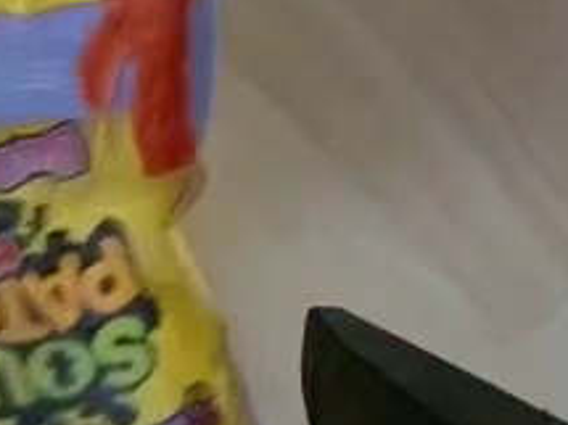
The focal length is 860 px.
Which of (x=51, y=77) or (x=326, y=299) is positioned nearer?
(x=51, y=77)

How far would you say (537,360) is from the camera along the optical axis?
0.473 feet

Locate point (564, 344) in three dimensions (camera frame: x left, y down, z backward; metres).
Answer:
(-0.041, 0.020, -0.143)

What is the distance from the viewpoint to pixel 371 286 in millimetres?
133

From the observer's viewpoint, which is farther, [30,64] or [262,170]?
[262,170]

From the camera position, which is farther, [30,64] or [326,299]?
[326,299]

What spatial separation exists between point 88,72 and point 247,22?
0.078 ft

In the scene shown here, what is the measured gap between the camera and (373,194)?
0.13 m

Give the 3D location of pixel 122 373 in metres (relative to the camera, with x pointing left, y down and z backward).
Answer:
(0.022, 0.022, -0.114)

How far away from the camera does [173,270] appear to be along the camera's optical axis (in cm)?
11.2

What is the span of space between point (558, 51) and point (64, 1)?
6.4 centimetres

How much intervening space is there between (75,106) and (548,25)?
0.06 metres

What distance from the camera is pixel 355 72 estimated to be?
0.387 ft

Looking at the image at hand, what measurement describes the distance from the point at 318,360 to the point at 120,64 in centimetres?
4.2

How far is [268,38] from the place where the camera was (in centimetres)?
11.4

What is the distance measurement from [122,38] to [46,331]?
0.04 meters

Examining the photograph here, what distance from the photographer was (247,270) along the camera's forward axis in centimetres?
12.9

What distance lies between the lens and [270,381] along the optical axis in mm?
139

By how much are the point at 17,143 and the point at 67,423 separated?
0.04 metres

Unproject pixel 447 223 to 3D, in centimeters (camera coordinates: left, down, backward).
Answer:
(-2.2, 0.1, -13.0)

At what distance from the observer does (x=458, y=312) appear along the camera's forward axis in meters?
0.14
